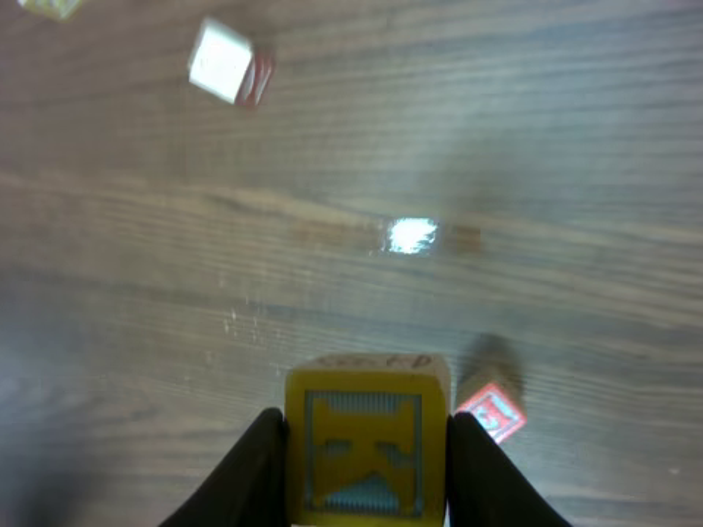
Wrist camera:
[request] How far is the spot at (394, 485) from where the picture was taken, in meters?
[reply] 0.085 m
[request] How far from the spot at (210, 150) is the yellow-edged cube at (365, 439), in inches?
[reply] 10.3 in
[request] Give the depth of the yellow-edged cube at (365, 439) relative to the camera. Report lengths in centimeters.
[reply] 8.6 cm
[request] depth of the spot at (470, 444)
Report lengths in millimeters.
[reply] 77 mm
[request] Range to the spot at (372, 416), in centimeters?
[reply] 8.6 cm
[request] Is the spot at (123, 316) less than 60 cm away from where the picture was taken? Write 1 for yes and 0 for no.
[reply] 1
